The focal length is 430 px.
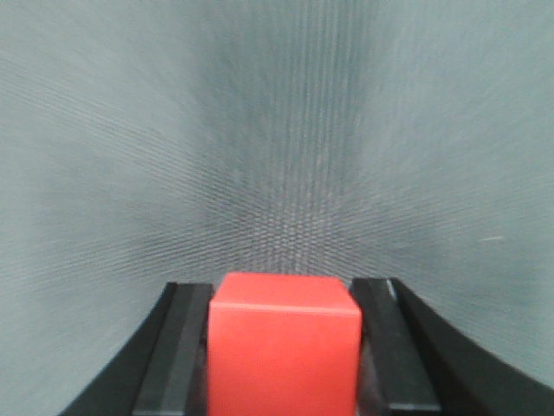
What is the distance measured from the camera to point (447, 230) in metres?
0.161

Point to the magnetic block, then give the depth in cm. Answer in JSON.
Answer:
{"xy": [284, 347], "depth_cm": 9.4}

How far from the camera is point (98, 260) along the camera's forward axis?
0.529 ft

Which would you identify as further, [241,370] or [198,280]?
[198,280]

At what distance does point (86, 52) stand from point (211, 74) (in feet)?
0.154

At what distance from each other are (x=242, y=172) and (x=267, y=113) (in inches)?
0.96

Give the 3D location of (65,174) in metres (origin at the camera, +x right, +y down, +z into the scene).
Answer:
(-0.079, -0.007, 0.161)

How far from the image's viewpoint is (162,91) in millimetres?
161

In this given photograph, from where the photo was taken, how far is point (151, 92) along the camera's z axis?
0.528 feet

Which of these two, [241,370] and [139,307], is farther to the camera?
[139,307]

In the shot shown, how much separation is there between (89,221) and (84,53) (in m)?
0.062

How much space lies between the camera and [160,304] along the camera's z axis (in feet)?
0.325

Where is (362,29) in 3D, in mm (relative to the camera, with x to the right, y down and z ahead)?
(32, -60, 159)

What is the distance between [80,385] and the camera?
16.2 cm

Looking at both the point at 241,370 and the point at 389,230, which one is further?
the point at 389,230

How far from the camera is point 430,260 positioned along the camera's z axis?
162 mm

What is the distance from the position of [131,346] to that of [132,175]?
0.293 feet

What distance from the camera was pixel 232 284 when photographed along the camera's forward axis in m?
0.106
